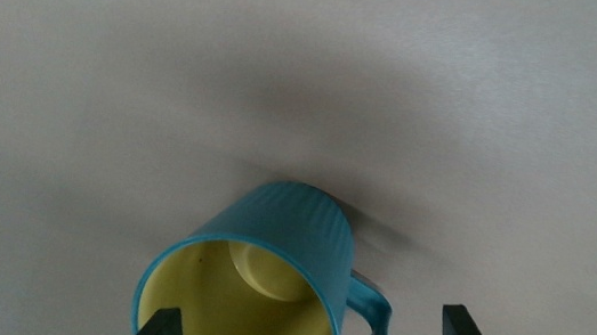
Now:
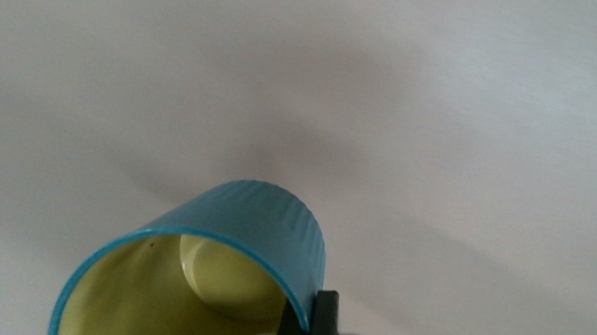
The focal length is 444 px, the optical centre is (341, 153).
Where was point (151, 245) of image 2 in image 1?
moved
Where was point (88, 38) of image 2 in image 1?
out of view
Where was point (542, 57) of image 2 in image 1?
out of view
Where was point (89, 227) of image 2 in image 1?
out of view
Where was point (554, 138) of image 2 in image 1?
[285, 23]
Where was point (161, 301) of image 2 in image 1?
moved
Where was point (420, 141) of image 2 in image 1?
[139, 50]
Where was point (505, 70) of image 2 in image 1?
out of view
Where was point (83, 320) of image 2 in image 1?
moved
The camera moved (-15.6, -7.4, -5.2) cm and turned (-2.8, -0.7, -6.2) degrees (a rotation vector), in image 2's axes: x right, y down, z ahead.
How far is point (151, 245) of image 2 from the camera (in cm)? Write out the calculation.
Same point in image 1: it moved, so can't triangulate
Estimated depth: about 18.9 cm
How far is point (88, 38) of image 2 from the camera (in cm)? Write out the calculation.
Same point in image 1: out of view, so can't triangulate
Estimated depth: about 31.5 cm
